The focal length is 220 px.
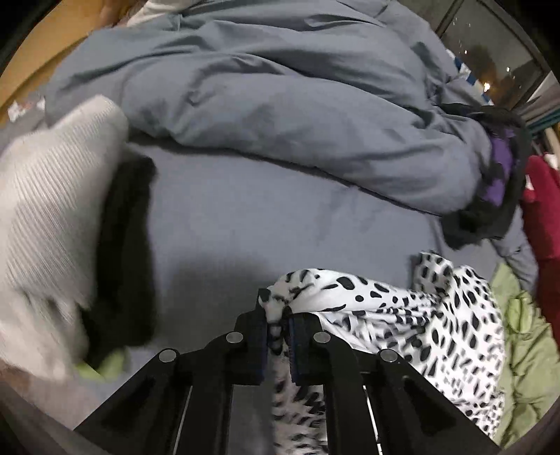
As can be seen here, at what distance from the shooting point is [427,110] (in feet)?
0.704

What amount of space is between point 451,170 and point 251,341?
12.29 inches

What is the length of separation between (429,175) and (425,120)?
8.2 centimetres

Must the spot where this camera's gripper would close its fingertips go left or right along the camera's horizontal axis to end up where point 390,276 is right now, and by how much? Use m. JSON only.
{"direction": "right", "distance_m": 0.137}

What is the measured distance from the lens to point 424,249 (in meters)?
0.261

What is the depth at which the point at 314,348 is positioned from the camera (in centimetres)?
7.4

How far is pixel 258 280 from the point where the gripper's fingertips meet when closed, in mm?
79

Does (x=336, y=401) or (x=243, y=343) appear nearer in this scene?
(x=336, y=401)

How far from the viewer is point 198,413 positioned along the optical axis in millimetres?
42

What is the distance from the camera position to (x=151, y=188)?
218mm

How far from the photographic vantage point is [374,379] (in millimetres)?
62

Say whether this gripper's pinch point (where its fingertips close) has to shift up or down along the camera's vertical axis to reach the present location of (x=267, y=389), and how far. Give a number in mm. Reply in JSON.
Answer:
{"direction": "down", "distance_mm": 112}

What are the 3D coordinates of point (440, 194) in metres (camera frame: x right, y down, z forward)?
(0.227, -0.062, 0.233)

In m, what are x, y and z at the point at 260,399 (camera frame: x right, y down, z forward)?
(-0.017, 0.158, 0.170)

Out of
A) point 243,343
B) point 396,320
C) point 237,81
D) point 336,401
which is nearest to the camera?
point 336,401

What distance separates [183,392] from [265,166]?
0.815 feet

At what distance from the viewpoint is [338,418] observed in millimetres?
41

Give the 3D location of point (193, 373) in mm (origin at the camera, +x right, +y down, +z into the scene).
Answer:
(-28, 44, 58)

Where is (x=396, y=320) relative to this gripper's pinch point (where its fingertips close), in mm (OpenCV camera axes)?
(89, 26, 5)

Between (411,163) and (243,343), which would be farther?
(411,163)

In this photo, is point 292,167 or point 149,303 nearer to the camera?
point 149,303

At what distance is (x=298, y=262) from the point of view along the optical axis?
0.221 metres

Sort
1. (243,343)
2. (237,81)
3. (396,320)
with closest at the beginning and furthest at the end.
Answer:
(243,343), (396,320), (237,81)

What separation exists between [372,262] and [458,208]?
182 mm

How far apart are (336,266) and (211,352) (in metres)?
0.181

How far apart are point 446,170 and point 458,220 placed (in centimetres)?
9.4

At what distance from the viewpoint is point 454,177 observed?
21.6 cm
